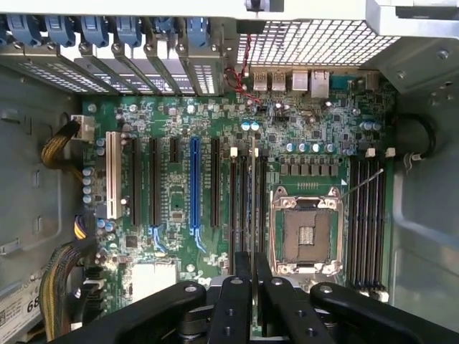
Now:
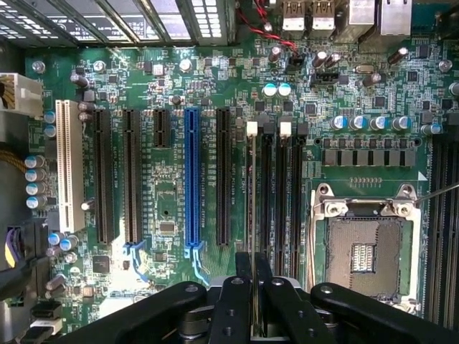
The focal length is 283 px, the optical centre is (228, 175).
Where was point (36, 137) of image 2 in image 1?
[89, 154]
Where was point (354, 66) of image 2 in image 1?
[300, 111]
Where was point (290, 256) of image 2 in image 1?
[259, 234]
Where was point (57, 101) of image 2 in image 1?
[107, 132]
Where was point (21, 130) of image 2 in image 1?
[78, 150]
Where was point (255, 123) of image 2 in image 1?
[236, 148]
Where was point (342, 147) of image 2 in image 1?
[292, 163]
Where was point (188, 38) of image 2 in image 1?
[192, 91]
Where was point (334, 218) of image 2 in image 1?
[287, 209]
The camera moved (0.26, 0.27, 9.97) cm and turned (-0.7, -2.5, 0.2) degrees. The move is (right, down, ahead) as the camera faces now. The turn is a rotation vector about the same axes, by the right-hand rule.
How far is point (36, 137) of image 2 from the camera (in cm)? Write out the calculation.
Match in image 1: (89, 154)
Lens distortion: small
With the camera's turn undone = (89, 154) rotated by (0.7, 2.5, -0.2) degrees = (104, 151)
Parallax in x = 104 - 36 = 68 px
Pixels from centre = 104 - 228 = -124 px
Depth = (focal length * move right - pixels from centre * move ahead) / parallax = (283 * 0.26 - (-124) * 9.97) / 68 = (73.58 - (-1236.28)) / 68 = 1309.86 / 68 = 19.3 cm
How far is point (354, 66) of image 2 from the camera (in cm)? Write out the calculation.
Match in image 1: (300, 111)
Lens distortion: small
With the camera's turn undone = (300, 111) rotated by (0.7, 2.5, -0.2) degrees = (313, 106)
Parallax in x = 313 - 354 = -41 px
Pixels from centre = 313 - 228 = 85 px
Depth = (focal length * move right - pixels from centre * move ahead) / parallax = (283 * 0.26 - 85 * 9.97) / (-41) = (73.58 - 847.45) / (-41) = -773.87 / (-41) = 18.9 cm
